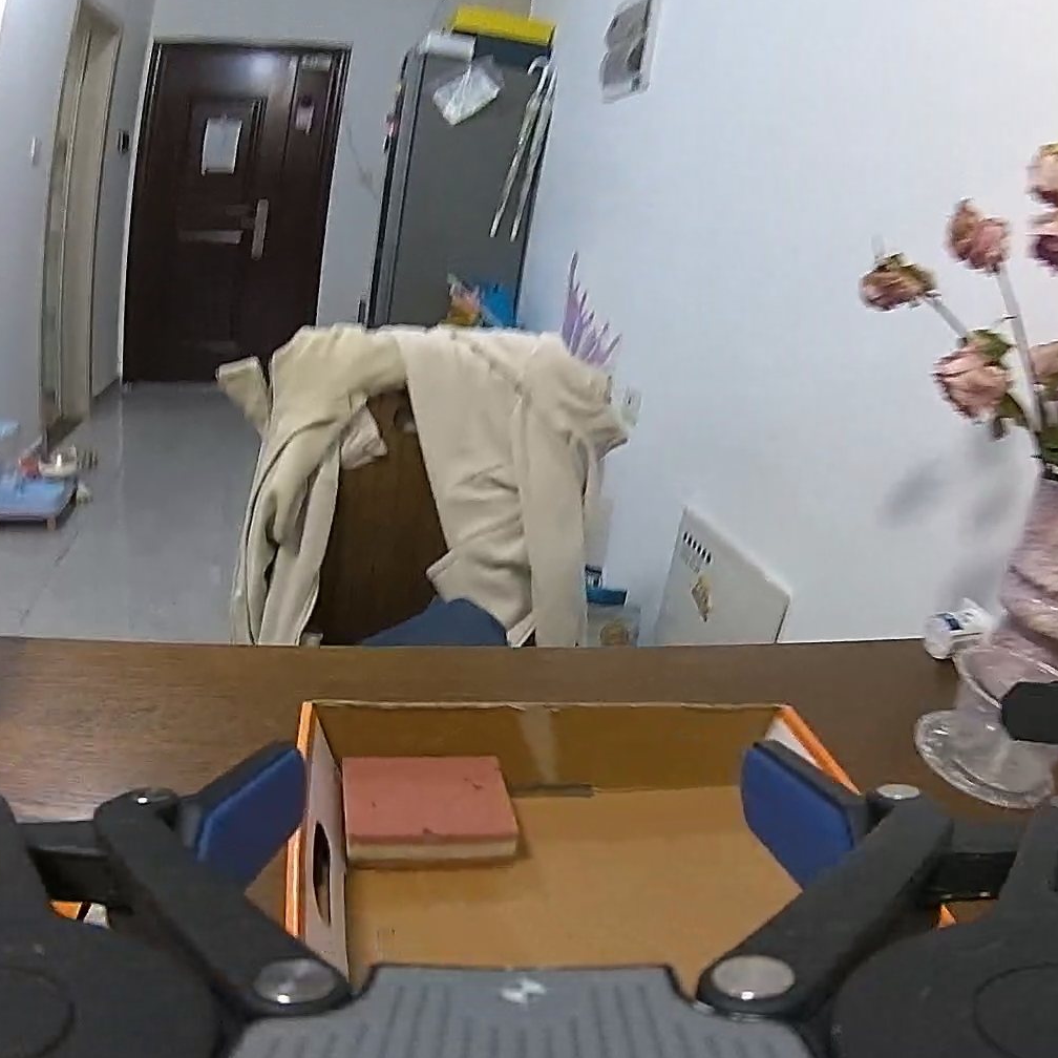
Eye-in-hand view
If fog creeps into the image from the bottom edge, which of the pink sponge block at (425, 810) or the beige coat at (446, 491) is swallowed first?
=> The pink sponge block.
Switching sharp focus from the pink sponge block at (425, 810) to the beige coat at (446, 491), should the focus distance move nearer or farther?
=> Farther.
